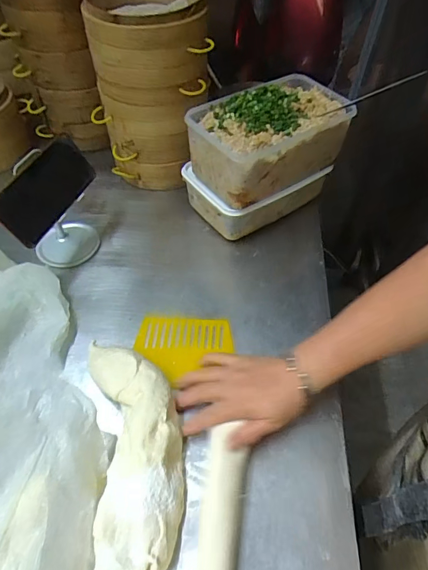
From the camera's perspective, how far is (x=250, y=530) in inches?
15.19

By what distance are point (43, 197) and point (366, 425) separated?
1.08 metres

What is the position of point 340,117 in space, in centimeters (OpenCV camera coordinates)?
(18.5, -24.5, 57.4)

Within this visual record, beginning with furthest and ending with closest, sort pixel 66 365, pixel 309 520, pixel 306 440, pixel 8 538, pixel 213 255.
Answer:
1. pixel 213 255
2. pixel 66 365
3. pixel 306 440
4. pixel 309 520
5. pixel 8 538

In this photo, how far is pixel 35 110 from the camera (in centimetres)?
74.9

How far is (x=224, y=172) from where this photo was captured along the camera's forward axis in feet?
1.75

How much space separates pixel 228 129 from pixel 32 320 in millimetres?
373

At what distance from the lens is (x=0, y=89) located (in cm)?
76.8

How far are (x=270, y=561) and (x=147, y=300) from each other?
0.35 metres

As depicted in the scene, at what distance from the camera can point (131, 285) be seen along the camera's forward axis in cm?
58.8

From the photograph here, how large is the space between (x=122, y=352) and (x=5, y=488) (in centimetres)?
17.2

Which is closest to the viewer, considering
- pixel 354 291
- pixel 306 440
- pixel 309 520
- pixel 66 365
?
pixel 309 520

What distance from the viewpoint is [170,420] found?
0.42 meters

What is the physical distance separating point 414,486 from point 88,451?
324 mm

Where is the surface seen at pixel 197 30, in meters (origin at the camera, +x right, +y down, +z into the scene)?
(-0.023, -0.368, 0.576)

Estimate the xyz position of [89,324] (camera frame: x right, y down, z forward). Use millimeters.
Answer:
(-171, 55, 546)

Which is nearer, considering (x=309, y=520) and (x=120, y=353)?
(x=309, y=520)

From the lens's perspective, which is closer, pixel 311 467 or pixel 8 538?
pixel 8 538

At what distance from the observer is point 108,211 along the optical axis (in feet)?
2.27

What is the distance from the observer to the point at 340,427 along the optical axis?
1.508 feet

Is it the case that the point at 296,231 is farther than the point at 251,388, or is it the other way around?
the point at 296,231

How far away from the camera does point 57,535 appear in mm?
339

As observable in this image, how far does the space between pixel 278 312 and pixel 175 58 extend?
395mm
